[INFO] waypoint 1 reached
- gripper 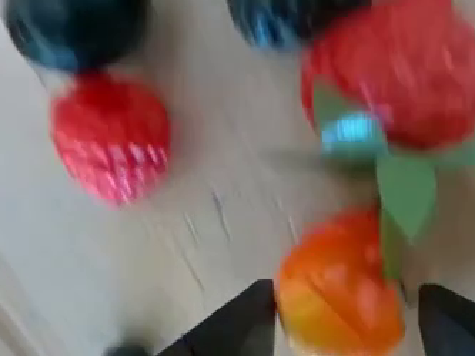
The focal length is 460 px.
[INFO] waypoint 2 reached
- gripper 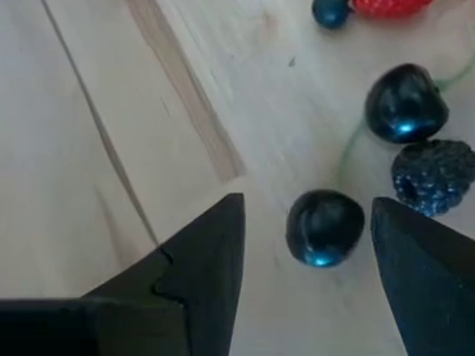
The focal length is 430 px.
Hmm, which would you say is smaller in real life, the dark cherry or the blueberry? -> the blueberry
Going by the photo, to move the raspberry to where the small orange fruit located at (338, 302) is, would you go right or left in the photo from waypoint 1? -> right
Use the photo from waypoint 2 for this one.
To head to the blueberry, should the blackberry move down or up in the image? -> up
